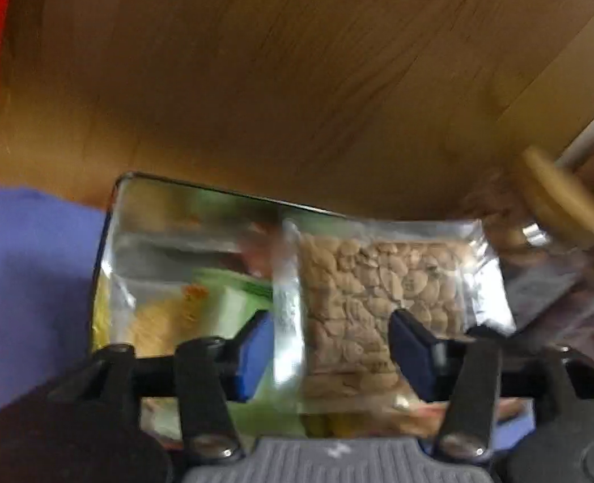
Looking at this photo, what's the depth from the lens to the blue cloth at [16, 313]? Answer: 17.5 cm
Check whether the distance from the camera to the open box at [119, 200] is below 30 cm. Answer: yes
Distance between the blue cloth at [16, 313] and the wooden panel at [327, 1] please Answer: 23.0 cm
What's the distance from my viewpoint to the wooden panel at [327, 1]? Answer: 20.0 cm
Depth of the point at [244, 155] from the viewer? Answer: 27.7 cm
